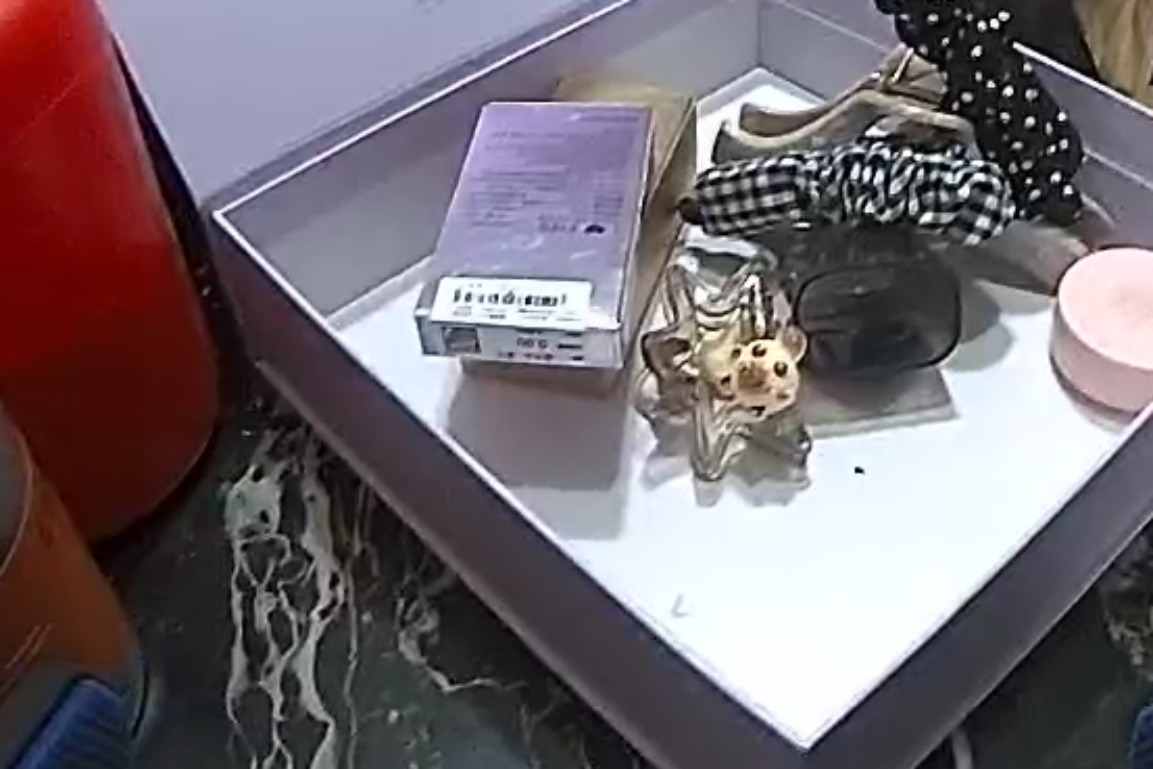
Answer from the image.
**In a pixel editor, which arrow, left or right, would you hold to drag a marker placed on the pink round compact over to the dark clip?**
Left.

**Seen from the camera, does reaching the pink round compact from its right put the hand between the dark clip and the pink round compact?**
No.

**To hold on to the lavender box near (832,574) for as long as possible while panning, which way should the camera go, right or left?**
Right.

